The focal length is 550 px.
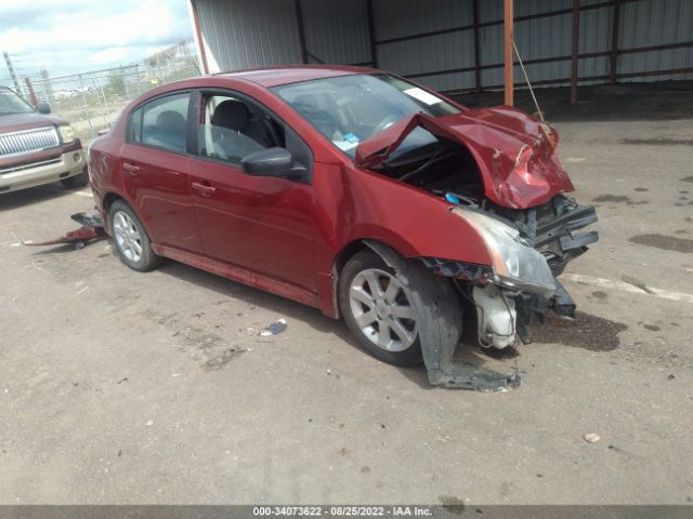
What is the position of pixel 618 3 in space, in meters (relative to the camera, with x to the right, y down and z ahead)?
(6.71, -6.31, 13.64)

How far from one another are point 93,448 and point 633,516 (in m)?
2.59

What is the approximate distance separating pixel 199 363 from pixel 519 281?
6.91 feet

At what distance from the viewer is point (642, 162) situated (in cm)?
754

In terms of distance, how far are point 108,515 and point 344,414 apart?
1208mm

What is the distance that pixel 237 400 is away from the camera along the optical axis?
10.5 ft

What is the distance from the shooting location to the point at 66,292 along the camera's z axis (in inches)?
201

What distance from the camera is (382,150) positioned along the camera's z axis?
3.13 metres

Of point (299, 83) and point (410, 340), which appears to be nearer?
point (410, 340)

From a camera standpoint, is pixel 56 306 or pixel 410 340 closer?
pixel 410 340

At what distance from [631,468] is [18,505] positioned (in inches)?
111

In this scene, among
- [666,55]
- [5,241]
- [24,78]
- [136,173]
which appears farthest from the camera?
[24,78]

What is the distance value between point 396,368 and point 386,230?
2.84 feet

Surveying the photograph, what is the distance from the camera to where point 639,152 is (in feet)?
26.6

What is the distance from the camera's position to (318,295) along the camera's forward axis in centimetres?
360

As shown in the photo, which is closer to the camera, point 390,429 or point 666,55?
point 390,429

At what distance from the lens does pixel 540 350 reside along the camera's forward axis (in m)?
3.35

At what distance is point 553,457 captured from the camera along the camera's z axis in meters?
2.54

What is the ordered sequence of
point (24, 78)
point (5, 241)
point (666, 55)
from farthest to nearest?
point (24, 78)
point (666, 55)
point (5, 241)

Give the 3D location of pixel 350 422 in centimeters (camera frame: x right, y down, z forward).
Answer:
(2, 86, 291)

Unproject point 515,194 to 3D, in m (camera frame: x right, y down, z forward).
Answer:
(0.91, -0.35, 2.98)

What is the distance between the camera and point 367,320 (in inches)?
134

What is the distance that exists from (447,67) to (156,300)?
1500 centimetres
